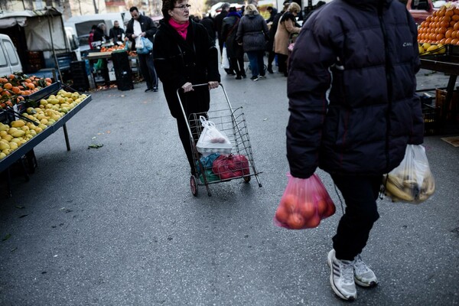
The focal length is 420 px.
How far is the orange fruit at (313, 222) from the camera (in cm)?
246.5
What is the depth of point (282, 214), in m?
2.502
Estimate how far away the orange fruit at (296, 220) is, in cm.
245.5
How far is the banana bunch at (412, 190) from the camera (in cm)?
246.7
